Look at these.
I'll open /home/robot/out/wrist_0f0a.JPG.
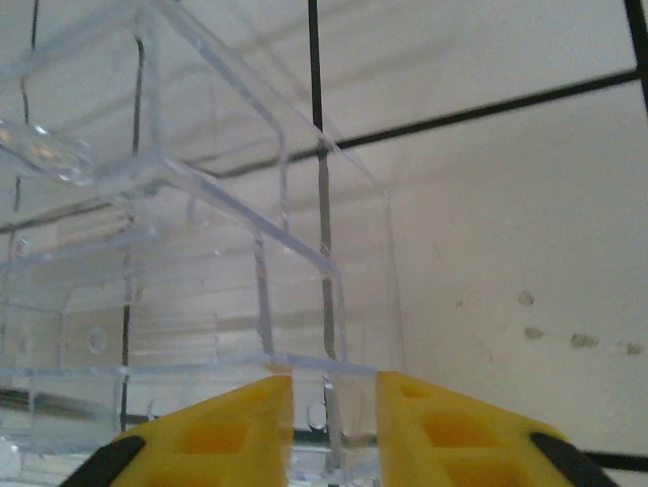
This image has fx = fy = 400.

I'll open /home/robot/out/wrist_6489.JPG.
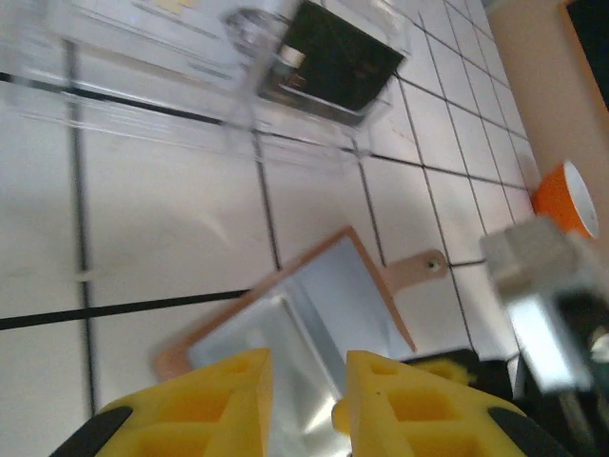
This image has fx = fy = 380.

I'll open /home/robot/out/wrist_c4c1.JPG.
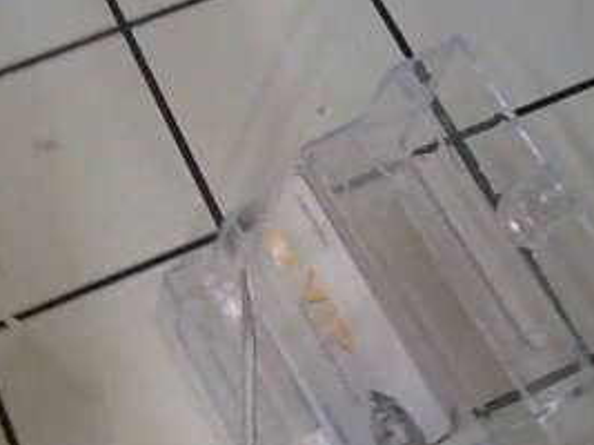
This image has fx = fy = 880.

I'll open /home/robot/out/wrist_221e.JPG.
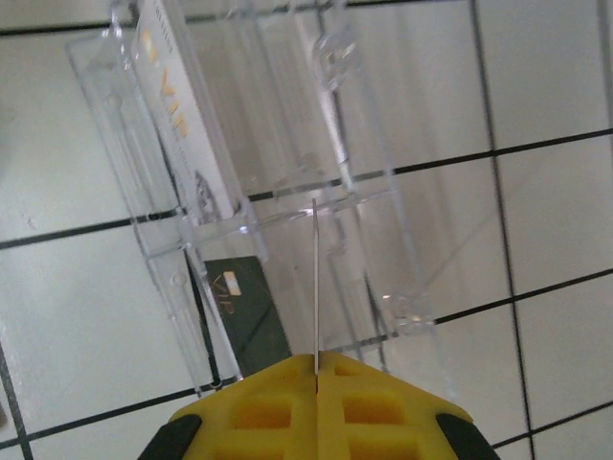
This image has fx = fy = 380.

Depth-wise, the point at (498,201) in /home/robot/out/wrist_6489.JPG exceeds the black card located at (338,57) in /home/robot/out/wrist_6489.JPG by 0.263 m.
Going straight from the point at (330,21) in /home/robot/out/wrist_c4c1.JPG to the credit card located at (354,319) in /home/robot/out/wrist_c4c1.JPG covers 0.159 m.
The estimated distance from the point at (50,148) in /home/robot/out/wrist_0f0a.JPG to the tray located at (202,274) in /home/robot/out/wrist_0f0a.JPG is 0.140 m.
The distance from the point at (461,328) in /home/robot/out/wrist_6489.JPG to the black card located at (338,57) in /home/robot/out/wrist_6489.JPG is 0.249 m.
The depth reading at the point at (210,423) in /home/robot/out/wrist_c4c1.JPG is 0.299 m.
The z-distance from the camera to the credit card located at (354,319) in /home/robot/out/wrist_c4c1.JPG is 0.259 m.
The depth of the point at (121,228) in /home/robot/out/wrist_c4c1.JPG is 0.327 m.
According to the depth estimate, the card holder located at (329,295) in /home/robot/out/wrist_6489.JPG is 0.232 m from the camera.
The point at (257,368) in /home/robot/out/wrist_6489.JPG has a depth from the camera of 0.079 m.
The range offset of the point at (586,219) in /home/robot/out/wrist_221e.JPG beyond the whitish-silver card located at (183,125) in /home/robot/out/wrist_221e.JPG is 0.122 m.
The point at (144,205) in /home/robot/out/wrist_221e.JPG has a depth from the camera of 0.199 m.
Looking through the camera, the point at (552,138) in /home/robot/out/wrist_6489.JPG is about 0.661 m away.
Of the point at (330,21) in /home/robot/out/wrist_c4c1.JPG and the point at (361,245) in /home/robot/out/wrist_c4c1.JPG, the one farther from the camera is the point at (330,21) in /home/robot/out/wrist_c4c1.JPG.
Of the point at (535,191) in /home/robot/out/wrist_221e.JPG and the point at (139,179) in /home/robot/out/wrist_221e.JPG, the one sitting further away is the point at (535,191) in /home/robot/out/wrist_221e.JPG.
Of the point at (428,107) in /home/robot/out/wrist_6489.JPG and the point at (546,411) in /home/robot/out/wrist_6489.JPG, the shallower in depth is the point at (546,411) in /home/robot/out/wrist_6489.JPG.
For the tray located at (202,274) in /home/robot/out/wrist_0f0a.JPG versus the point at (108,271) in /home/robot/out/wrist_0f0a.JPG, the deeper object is the point at (108,271) in /home/robot/out/wrist_0f0a.JPG.
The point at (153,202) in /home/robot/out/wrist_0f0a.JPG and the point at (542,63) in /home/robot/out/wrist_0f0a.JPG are 0.162 m apart.
